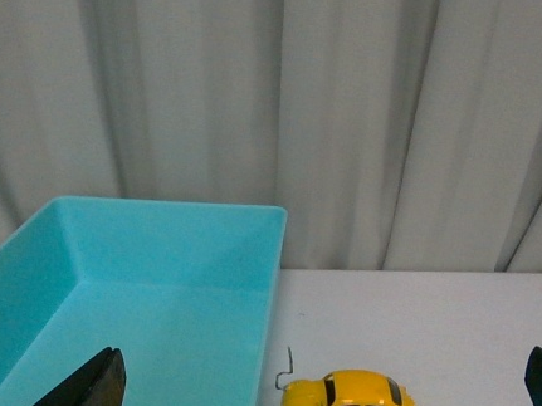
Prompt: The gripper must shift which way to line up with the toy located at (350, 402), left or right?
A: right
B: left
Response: A: right

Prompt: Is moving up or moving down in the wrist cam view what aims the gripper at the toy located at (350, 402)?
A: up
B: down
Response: B: down

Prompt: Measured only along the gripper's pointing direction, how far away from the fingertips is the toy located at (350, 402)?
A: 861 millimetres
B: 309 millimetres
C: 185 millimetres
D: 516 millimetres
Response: C: 185 millimetres

